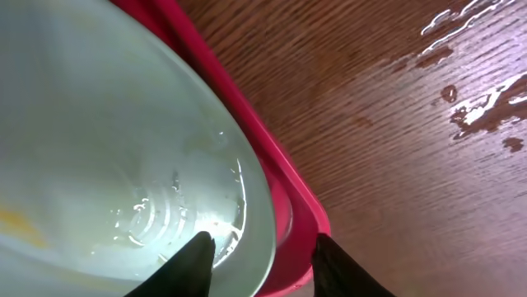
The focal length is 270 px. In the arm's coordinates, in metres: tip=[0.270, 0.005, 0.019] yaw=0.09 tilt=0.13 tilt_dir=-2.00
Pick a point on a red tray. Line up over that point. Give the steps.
Red tray: pixel (283, 205)
Spot straight below the gripper: (265, 191)
Gap right in the picture ≈ 0.008 m
Gap up in the picture ≈ -0.007 m
Picture right, in the arm's axes = (cos(yaw), sin(yaw)) = (cos(0.09), sin(0.09)) = (0.996, 0.090)
Picture up, in the arm's axes = (-sin(yaw), cos(yaw)) = (-0.090, 0.996)
Move = gap right · picture right + gap up · picture up = 0.008 · (0.996, 0.090) + (-0.007) · (-0.090, 0.996) = (0.009, -0.006) m
Goal = tip + move = (0.270, 0.005) + (0.009, -0.006) = (0.279, -0.001) m
Length of the move = √(0.009² + (-0.006)²) = 0.011 m
Lined up already (within 0.02 m)? 0.011 < 0.02, so yes
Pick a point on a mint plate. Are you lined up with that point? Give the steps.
Mint plate: pixel (98, 148)
Spot straight below the gripper: (265, 191)
Gap right in the picture ≈ -0.073 m
Gap up in the picture ≈ 0.020 m
Picture right, in the arm's axes = (cos(yaw), sin(yaw)) = (cos(0.09), sin(0.09)) = (0.996, 0.090)
Picture up, in the arm's axes = (-sin(yaw), cos(yaw)) = (-0.090, 0.996)
Move = gap right · picture right + gap up · picture up = -0.073 · (0.996, 0.090) + 0.020 · (-0.090, 0.996) = (-0.075, 0.013) m
Goal = tip + move = (0.270, 0.005) + (-0.075, 0.013) = (0.195, 0.018) m
Length of the move = √((-0.075)² + 0.013²) = 0.076 m
Lined up (within 0.02 m)? 0.076 ≥ 0.02, so no
